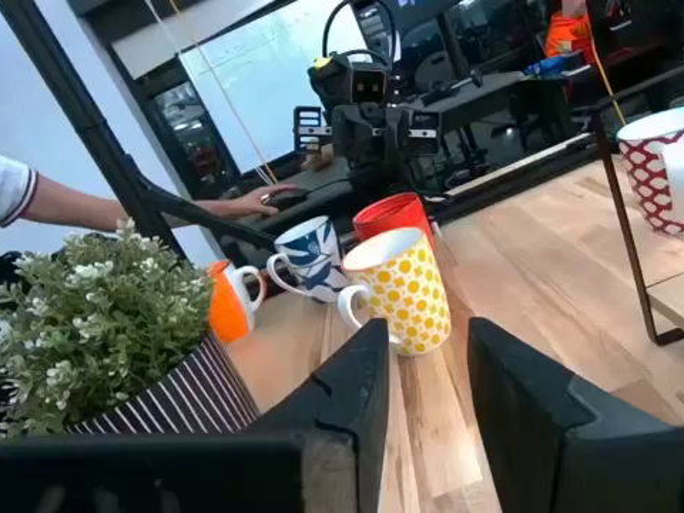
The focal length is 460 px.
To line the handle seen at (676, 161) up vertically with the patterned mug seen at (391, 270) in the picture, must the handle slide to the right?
no
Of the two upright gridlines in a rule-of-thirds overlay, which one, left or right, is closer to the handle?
right
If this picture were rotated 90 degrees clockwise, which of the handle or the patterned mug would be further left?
the patterned mug
